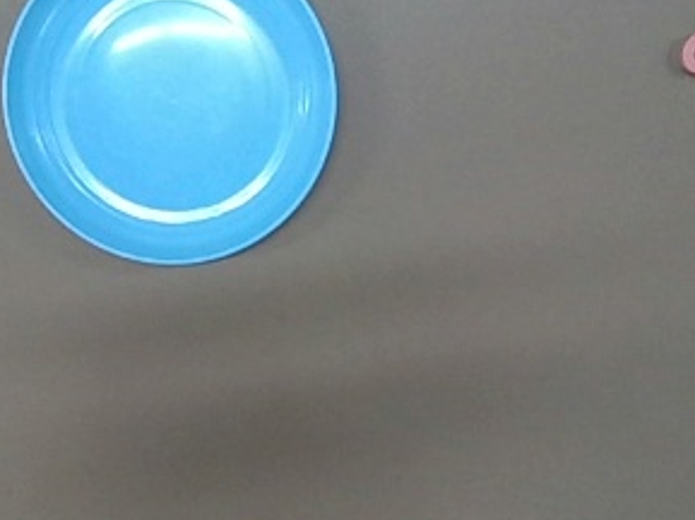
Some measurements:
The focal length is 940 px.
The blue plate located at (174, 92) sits 56.1 cm from the camera.
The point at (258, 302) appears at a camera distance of 59.4 cm.
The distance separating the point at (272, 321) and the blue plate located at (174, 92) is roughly 15.6 cm.
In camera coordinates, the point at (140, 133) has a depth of 56.3 cm.
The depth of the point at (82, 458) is 60.5 cm.
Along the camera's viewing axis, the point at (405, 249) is 59.4 cm out.
